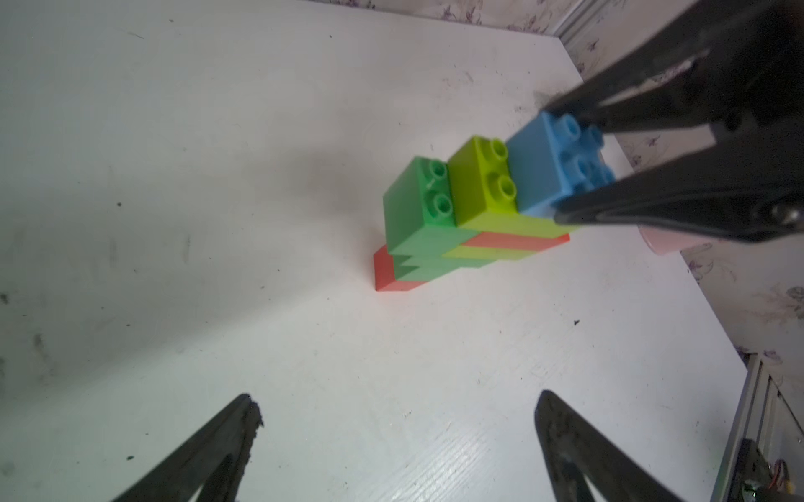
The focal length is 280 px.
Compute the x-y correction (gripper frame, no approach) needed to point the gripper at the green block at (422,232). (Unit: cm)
1.1 cm right, 3.6 cm up

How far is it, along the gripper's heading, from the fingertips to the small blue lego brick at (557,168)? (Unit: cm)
4.4 cm

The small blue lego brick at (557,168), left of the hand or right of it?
right

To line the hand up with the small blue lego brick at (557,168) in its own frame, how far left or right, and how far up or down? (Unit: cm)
5.9 cm right, 6.5 cm up

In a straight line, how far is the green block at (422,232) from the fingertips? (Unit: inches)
2.6 in

